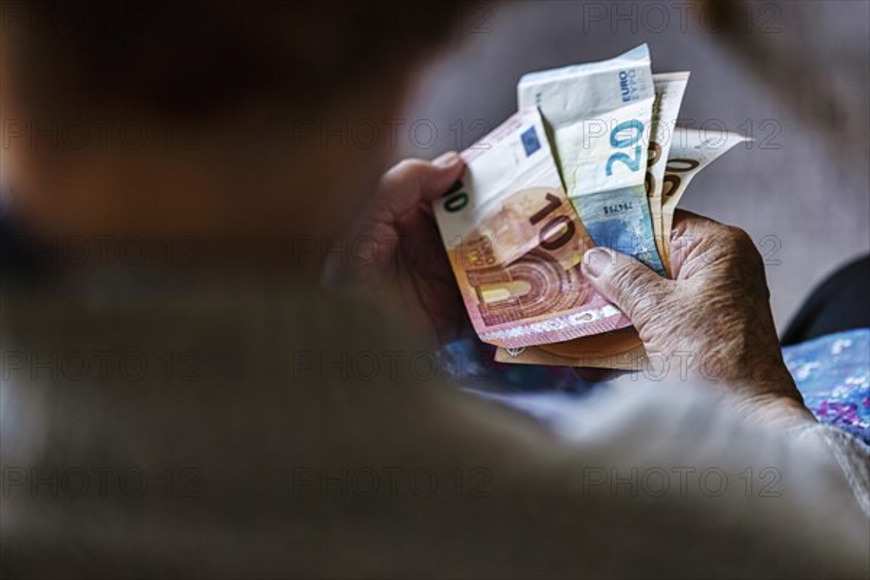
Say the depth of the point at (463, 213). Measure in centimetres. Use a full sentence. The distance from the camera to the point at (463, 213) comes out to 68.4 centimetres.
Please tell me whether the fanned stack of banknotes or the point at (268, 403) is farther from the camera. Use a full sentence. For the fanned stack of banknotes versus the point at (268, 403), the deeper object is the fanned stack of banknotes.
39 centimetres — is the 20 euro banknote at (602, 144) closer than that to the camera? no
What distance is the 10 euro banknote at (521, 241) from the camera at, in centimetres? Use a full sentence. The range from the camera to the 10 euro banknote at (521, 241) is 65.4 centimetres.
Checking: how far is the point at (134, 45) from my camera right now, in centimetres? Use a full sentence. The estimated depth of the point at (134, 45) from the camera is 67.8 centimetres.
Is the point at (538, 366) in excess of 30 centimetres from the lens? yes
